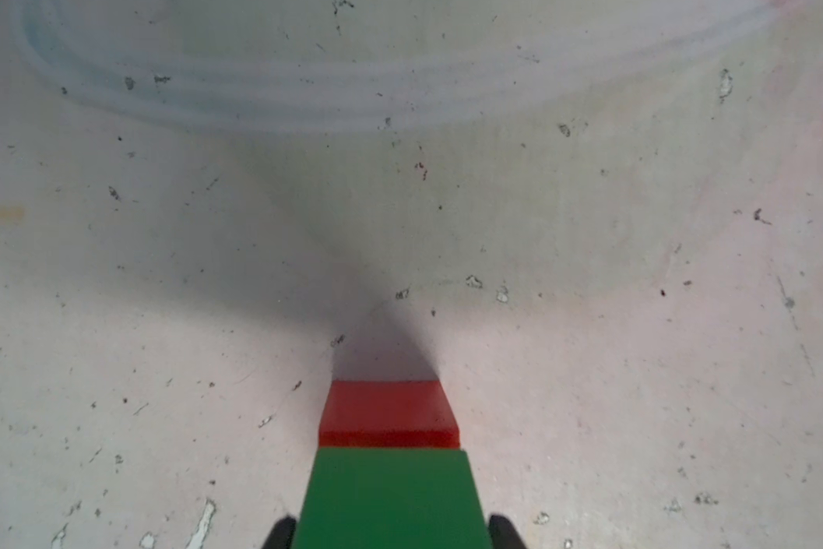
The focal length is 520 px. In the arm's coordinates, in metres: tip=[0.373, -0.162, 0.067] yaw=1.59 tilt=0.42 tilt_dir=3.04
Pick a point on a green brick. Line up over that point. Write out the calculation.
Green brick: at (388, 519)
Going straight down, the gripper lands at: (391, 524)
Offset right in the picture ≈ -0.002 m
Offset up in the picture ≈ 0.009 m
Picture right, in the arm's axes = (cos(yaw), sin(yaw)) = (cos(1.59), sin(1.59)) = (-0.019, 1.000)
Picture up, in the arm's axes = (-sin(yaw), cos(yaw)) = (-1.000, -0.019)
Move = offset right × picture right + offset up × picture up = -0.002 × (-0.019, 1.000) + 0.009 × (-1.000, -0.019) = (-0.009, -0.002) m
New position = tip + move = (0.373, -0.162) + (-0.009, -0.002) = (0.364, -0.164) m
Length of the move = √((-0.009)² + (-0.002)²) = 0.009 m
Lined up before the move (within 0.02 m)? 0.009 < 0.02, so yes
